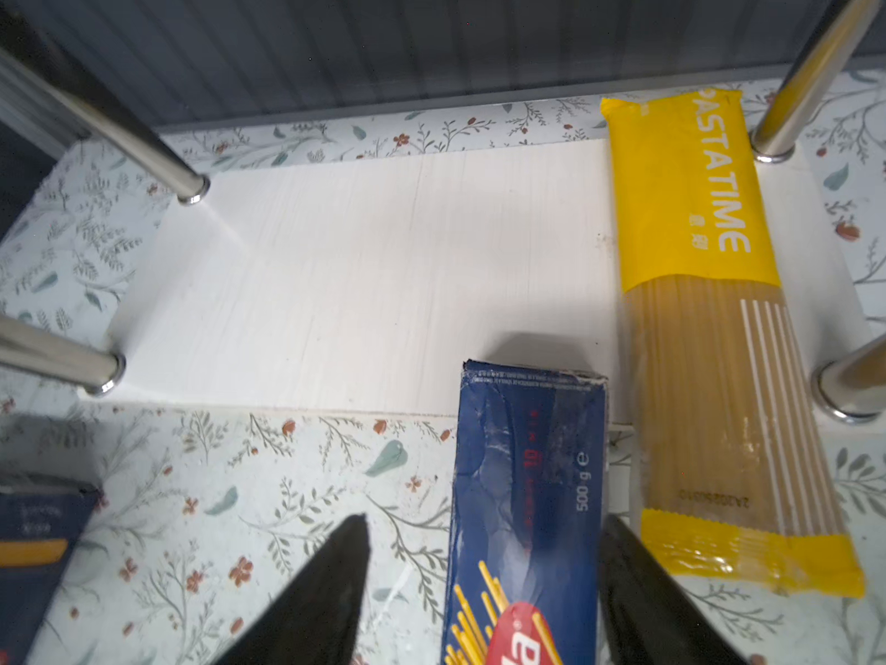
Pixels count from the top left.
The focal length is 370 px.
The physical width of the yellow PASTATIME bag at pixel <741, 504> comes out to 8 centimeters.
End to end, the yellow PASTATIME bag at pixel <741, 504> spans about 26 centimeters.
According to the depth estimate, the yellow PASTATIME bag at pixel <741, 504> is 15 centimeters from the camera.
